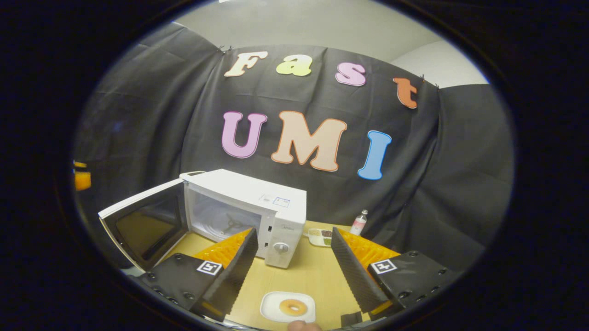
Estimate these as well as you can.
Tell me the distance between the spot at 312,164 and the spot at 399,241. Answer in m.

~0.838 m.

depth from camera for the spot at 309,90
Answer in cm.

~74.2 cm.

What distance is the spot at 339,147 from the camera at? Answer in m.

~0.770 m.

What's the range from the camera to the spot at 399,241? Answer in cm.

~68.3 cm.

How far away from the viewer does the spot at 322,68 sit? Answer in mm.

~722 mm.

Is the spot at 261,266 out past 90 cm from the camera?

No.

